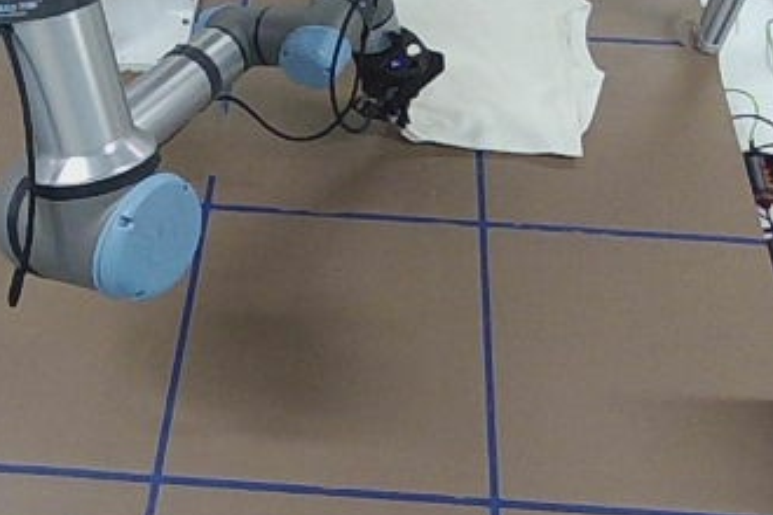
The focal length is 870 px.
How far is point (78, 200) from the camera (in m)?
0.72
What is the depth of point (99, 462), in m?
1.04
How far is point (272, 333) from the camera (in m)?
1.14
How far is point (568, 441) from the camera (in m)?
1.05
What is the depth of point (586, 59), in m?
1.44
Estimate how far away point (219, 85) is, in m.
1.04
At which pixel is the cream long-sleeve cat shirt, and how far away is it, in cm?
(511, 36), 146.2 cm
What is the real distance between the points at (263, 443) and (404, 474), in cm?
17.3
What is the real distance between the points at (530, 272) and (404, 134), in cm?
28.8
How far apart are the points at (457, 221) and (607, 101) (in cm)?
35.5
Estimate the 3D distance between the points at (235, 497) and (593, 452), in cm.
43.3
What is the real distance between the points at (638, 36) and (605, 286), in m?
0.53
